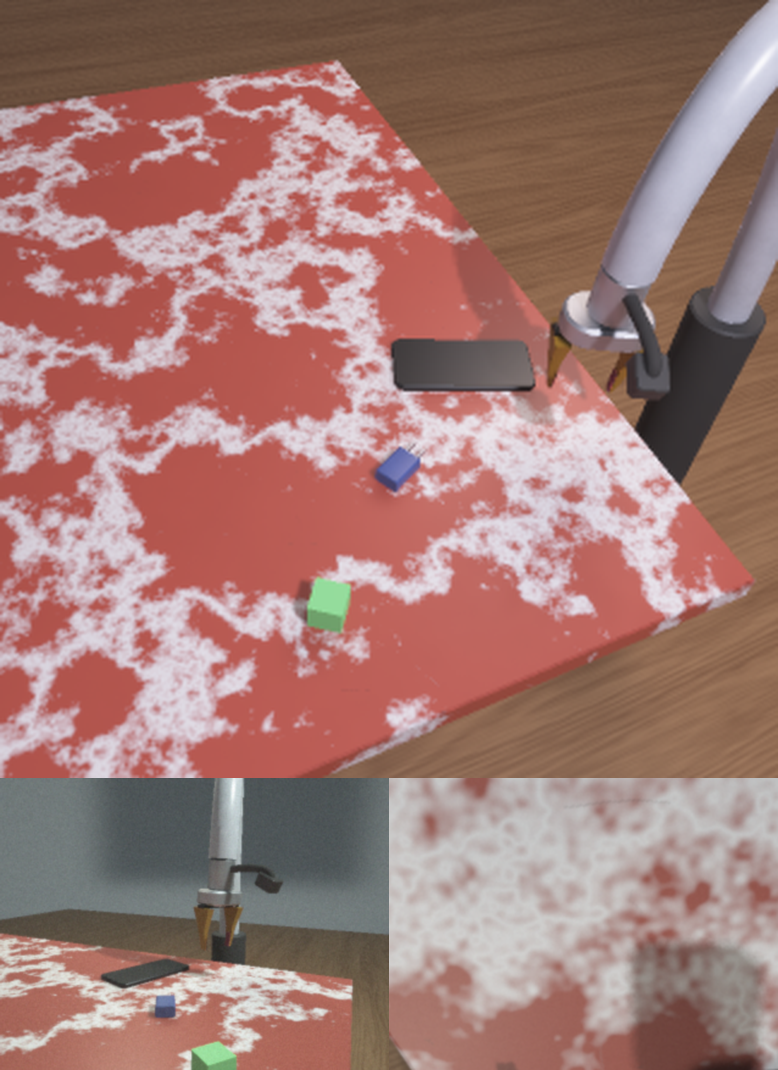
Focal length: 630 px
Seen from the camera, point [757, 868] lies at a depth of 0.172 m.
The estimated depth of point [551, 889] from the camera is 0.169 m.
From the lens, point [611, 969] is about 0.181 m away.
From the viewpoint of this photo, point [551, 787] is 0.157 m away.
